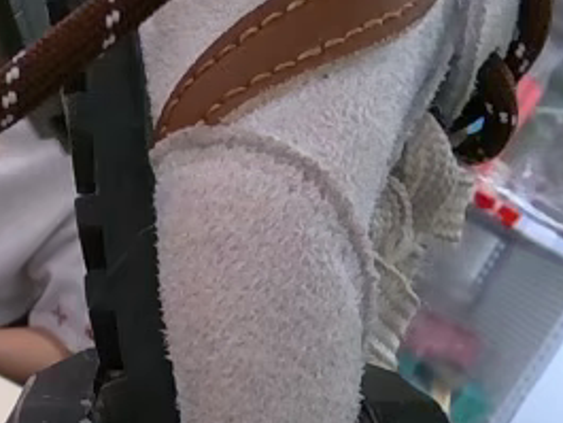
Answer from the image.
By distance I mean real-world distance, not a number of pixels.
As the crow flies, point [243, 247] to point [192, 105] is 2 cm.
Along the camera's viewing axis, point [343, 292] is 8 cm out.
The distance from the camera to point [311, 368] is 8 cm.
The estimated distance from point [343, 292] to point [292, 26] is 3 cm.
From where the picture was taken, point [294, 288] is about 8 cm away.
Point [355, 45] is at a depth of 9 cm.
